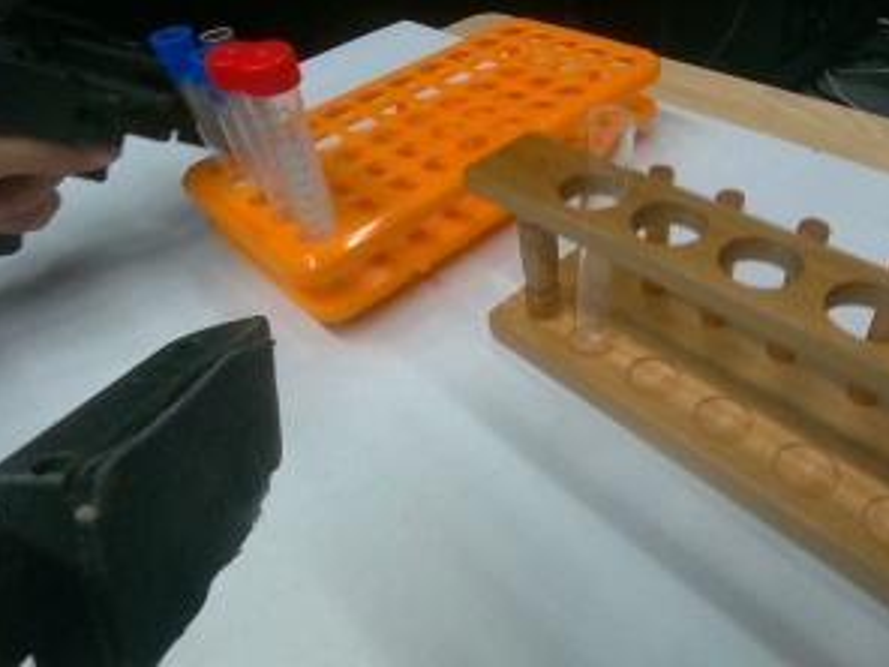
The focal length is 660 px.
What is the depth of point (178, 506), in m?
0.067
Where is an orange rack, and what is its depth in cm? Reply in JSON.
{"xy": [518, 79], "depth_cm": 36.5}
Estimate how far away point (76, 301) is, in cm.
33.5
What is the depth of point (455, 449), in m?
0.245
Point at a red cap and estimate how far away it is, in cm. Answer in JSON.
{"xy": [268, 58], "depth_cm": 21.8}
